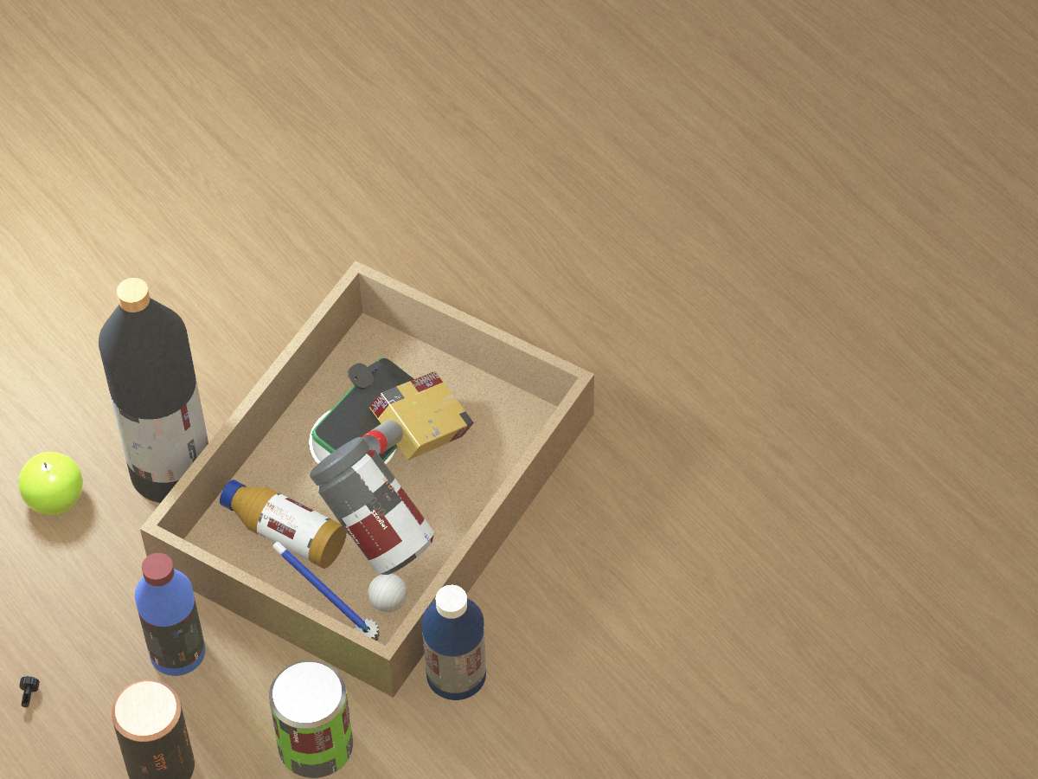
> depth from camera for the surface at (235, 82)
Options: 5.61 meters | 3.13 meters
3.13 meters
> Tell me the distance between the camera and the can seen at (152, 731).
Options: 2.50 meters | 3.57 meters | 1.75 meters | 5.10 meters
2.50 meters
> What's the length of the vector from the battery seen at (384, 436) to the bolt seen at (28, 688)?
Options: 0.44 meters | 0.75 meters
0.44 meters
> Tell me how far it is between the box seen at (423, 414) and the can seen at (152, 731).
Options: 0.48 meters | 1.02 meters | 0.70 meters | 0.33 meters
0.48 meters
> What's the depth of the battery seen at (384, 436) in this frame?
Options: 1.62 meters | 2.73 meters | 0.96 meters
2.73 meters
> Ranking the surface at (800, 152) and the surface at (46, 757) by distance from the camera, which comes out farther?
Options: the surface at (46, 757) | the surface at (800, 152)
the surface at (800, 152)
> Looking at this photo, what's the depth of the bolt seen at (28, 688)?
Options: 2.65 meters | 1.39 meters | 0.73 meters | 5.04 meters
2.65 meters
> How far is the box seen at (423, 414) from where the picture was taken?
Options: 0.96 meters | 2.78 meters | 1.63 meters | 4.74 meters
2.78 meters
